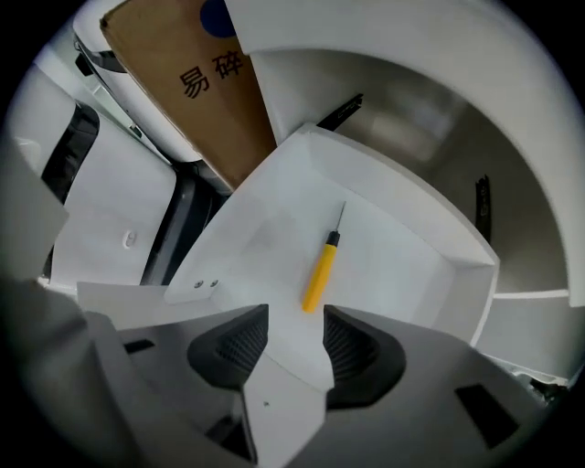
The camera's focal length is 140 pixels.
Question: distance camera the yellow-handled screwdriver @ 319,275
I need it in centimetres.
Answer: Close to 17.4 centimetres.

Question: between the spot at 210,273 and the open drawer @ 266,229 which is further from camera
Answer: The open drawer @ 266,229 is farther.

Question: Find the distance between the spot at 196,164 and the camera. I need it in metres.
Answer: That's 0.459 metres.

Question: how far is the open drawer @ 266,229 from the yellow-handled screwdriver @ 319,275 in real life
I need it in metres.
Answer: Close to 0.104 metres.

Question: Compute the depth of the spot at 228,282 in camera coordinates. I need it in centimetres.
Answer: About 19.9 centimetres.

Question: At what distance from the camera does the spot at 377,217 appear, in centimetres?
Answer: Looks like 19.0 centimetres.

